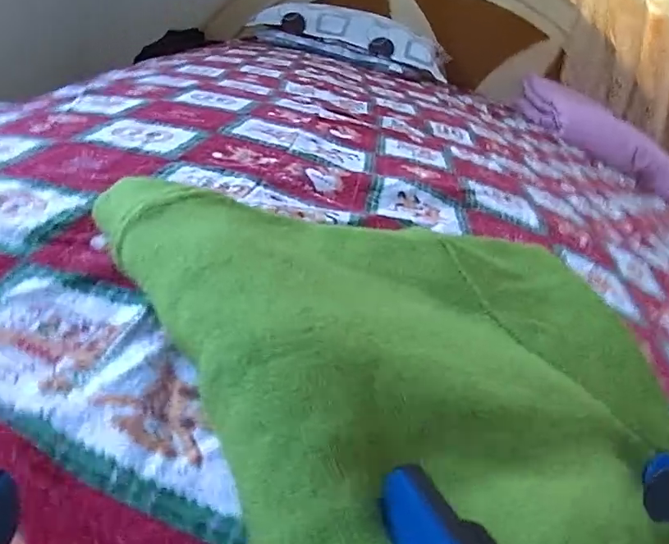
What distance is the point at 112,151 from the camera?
35.2 cm

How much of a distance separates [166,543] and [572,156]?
1292mm

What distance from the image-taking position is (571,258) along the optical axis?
43.6 centimetres

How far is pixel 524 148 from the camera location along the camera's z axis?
3.093 ft

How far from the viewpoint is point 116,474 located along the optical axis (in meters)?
0.130

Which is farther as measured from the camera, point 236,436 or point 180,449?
point 180,449

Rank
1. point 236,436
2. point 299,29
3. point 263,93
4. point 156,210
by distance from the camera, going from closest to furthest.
point 236,436, point 156,210, point 263,93, point 299,29

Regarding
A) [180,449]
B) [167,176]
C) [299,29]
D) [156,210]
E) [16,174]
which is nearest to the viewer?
[180,449]

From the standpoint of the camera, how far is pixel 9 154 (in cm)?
30.9

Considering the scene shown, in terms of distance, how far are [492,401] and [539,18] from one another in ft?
6.191

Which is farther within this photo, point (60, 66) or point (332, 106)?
point (60, 66)

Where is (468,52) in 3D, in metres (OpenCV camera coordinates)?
(0.533, -0.800, 1.690)

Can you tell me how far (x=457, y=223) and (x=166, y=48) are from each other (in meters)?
1.497

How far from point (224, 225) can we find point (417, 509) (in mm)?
120

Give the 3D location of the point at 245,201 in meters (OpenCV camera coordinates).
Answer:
(-0.056, -0.046, 0.321)

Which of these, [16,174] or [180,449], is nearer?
[180,449]

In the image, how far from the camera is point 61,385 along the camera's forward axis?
15.0cm

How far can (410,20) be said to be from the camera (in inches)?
65.55

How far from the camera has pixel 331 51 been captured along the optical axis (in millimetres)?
1391

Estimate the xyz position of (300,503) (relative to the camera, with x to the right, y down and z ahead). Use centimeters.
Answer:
(-0.6, 5.1, 10.3)

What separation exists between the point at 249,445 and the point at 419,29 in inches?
72.86

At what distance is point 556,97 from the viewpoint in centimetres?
138.1

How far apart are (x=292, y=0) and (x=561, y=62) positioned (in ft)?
3.323
